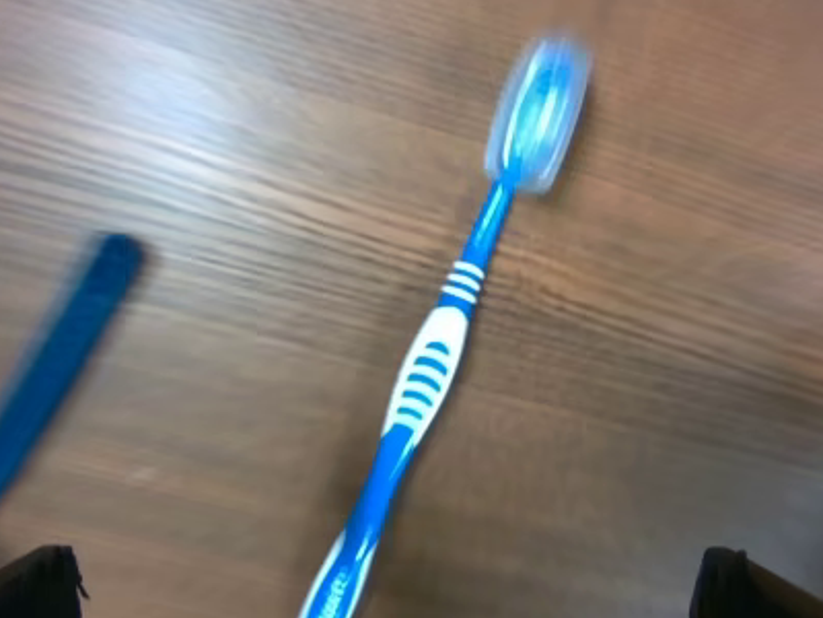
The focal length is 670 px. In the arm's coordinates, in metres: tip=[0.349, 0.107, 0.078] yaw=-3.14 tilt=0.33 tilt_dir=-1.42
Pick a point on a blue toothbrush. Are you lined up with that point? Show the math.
Blue toothbrush: pixel (542, 97)
Where the gripper would land: (402, 432)
Error right in the image: about 0.031 m
Error up in the image: about 0.083 m
Image right, in the arm's axes = (cos(yaw), sin(yaw)) = (cos(-3.14), sin(-3.14)) = (-1.000, -0.002)
Image up, in the arm's axes = (-sin(yaw), cos(yaw)) = (0.002, -1.000)
Move = error right * image right + error up * image up = 0.031 * (-1.000, -0.002) + 0.083 * (0.002, -1.000) = (-0.031, -0.083) m
Target = tip + move = (0.349, 0.107) + (-0.031, -0.083) = (0.318, 0.024) m
Length of the move = sqrt((-0.031)^2 + (-0.083)^2) = 0.089 m
Lined up (within 0.02 m)? 0.089 >= 0.02, so no
